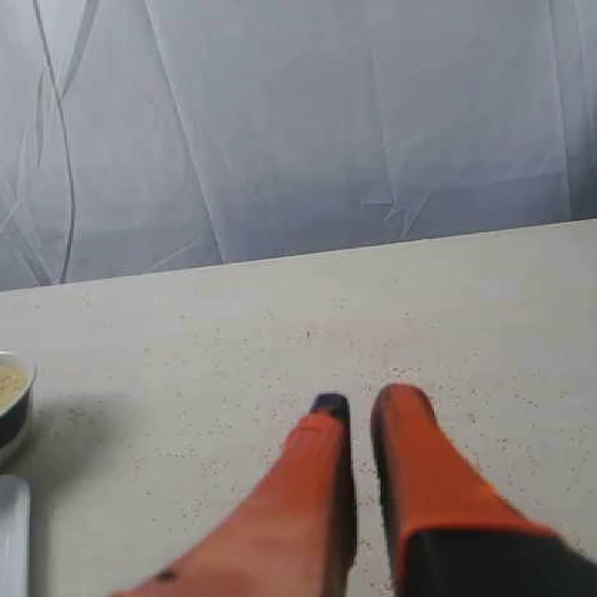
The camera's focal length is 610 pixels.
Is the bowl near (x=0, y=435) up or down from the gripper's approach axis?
down
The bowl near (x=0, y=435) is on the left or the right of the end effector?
left
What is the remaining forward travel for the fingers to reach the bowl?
25.4 centimetres
